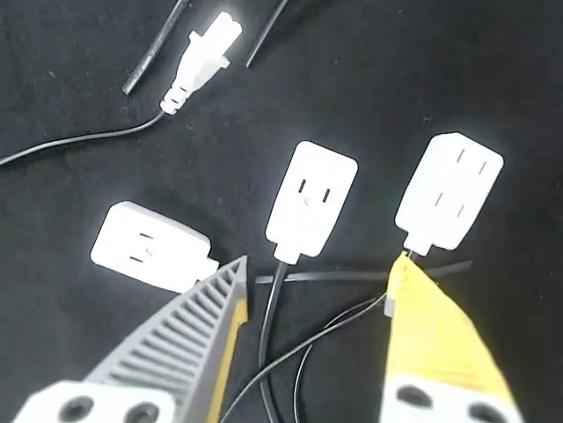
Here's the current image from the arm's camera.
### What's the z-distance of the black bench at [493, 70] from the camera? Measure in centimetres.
19.4 centimetres or so.

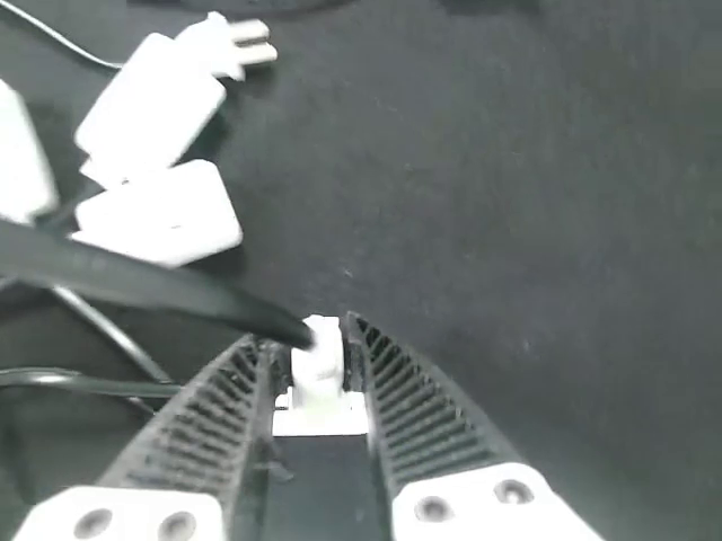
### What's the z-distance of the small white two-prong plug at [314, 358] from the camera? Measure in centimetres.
11.9 centimetres or so.

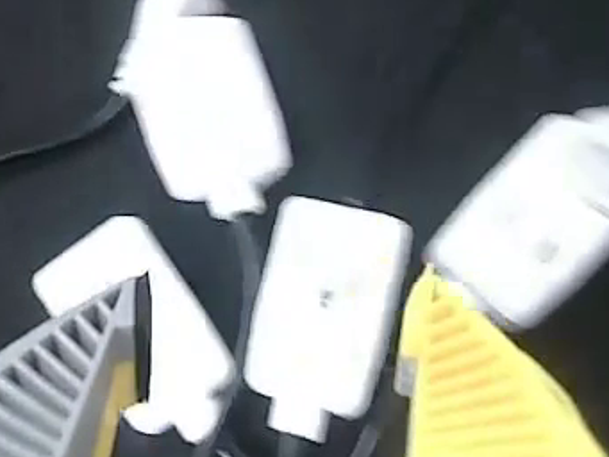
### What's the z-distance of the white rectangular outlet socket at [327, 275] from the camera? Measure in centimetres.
20.0 centimetres or so.

